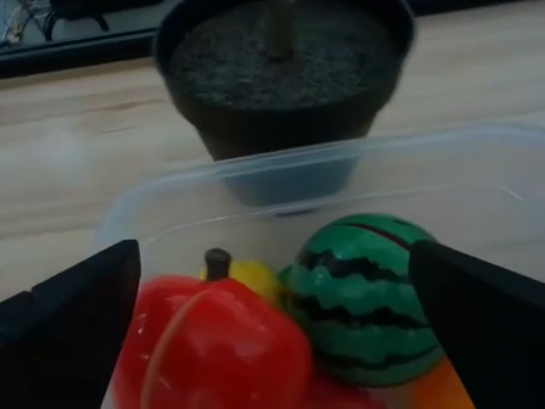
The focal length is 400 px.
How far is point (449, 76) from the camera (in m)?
0.295
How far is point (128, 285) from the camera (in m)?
0.097
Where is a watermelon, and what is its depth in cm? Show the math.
Position in the image: (353, 306)
Endpoints: (353, 216), (367, 384)
Span in the image = sqrt((367 - 353)^2 + (384 - 216)^2) = 169 px
True span: about 5.5 cm
Distance = focal length * true span / span in the image = 400 * 5.5 / 169 = 13.0 cm
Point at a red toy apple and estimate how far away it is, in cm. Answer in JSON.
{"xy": [215, 354], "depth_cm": 9.7}
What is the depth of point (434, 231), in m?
0.217
